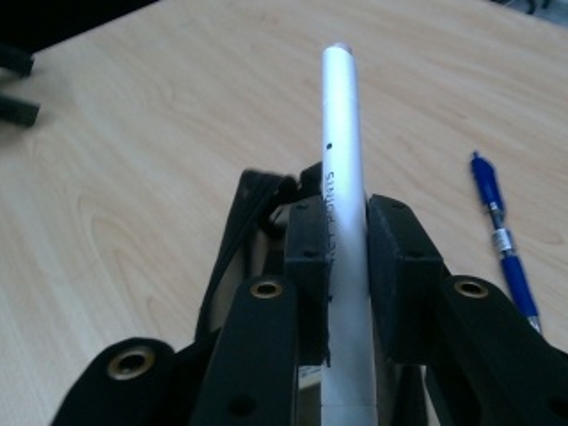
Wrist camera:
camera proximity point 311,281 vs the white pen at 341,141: point 311,281
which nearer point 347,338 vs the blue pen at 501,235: point 347,338
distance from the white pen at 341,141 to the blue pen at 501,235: 18.4 centimetres
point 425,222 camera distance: 26.3 centimetres
